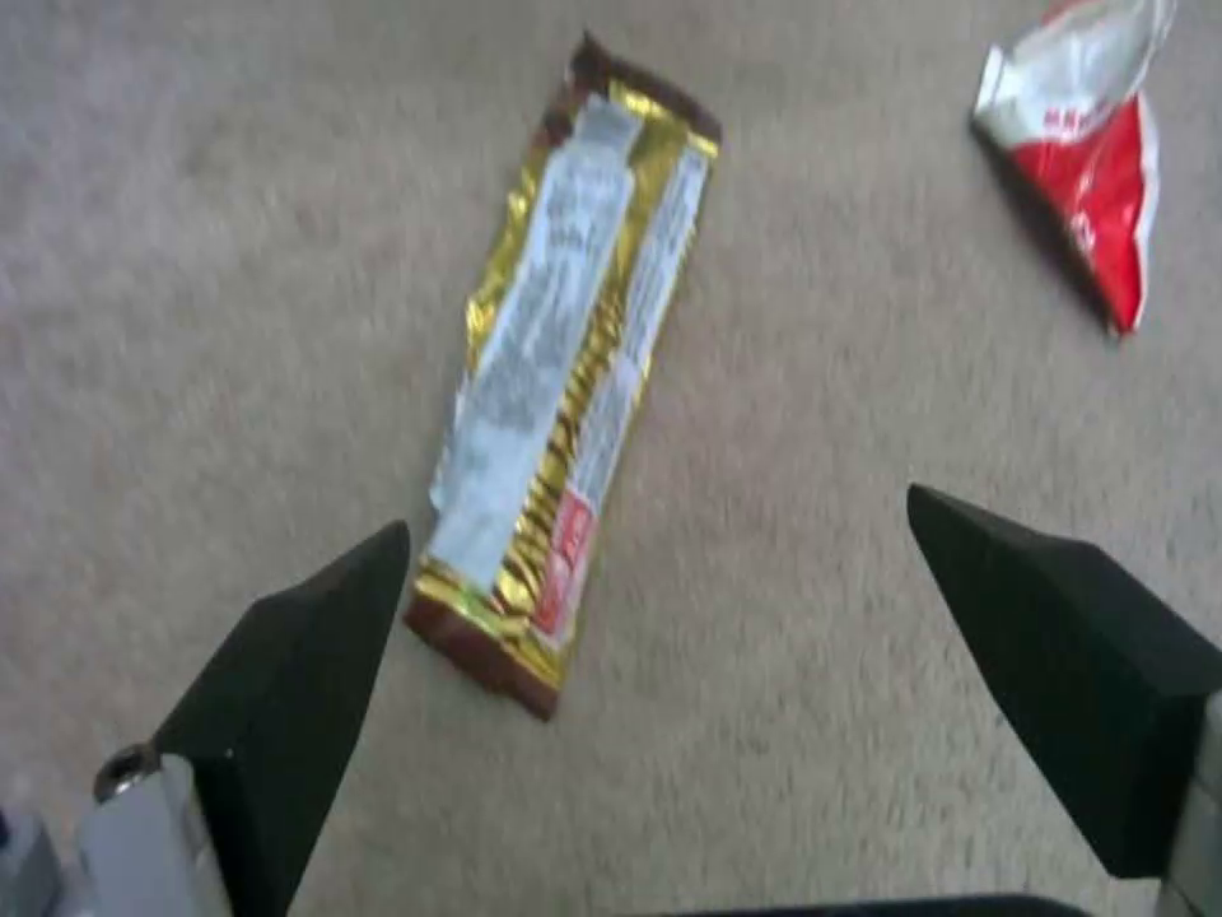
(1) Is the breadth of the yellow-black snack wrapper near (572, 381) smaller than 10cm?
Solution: Yes
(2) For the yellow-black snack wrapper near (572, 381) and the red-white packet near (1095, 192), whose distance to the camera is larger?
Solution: red-white packet
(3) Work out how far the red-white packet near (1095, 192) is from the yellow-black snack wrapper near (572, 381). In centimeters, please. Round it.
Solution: 28
